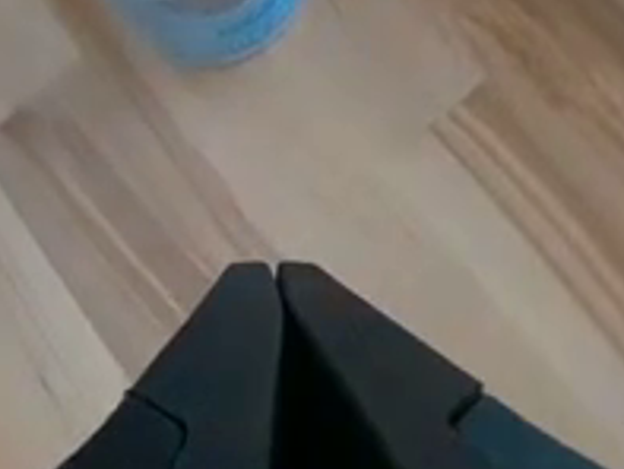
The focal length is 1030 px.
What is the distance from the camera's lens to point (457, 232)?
0.895 feet

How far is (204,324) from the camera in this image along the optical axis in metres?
0.089

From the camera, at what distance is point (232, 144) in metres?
0.290

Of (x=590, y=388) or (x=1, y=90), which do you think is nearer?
(x=590, y=388)

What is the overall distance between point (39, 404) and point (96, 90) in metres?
0.093

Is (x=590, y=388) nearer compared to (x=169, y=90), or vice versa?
(x=590, y=388)

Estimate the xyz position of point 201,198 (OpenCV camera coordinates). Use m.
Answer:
(-0.032, -0.011, 0.288)

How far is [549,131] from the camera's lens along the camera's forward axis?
0.275m

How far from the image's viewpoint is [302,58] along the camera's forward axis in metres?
0.292

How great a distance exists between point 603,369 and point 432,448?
19.9cm

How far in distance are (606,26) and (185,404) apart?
0.232m

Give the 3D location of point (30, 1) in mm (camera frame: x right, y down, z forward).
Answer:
(-90, -74, 314)

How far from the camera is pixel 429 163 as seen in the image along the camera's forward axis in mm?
278

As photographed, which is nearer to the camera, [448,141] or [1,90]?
[448,141]

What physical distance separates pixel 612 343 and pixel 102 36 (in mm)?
167

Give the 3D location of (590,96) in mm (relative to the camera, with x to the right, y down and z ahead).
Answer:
(71, -36, 275)

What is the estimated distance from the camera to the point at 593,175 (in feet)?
0.884

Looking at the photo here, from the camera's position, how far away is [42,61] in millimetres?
308

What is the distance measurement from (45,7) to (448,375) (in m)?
0.263

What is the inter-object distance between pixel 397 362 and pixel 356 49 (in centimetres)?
21.7

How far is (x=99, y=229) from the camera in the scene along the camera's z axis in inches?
11.45
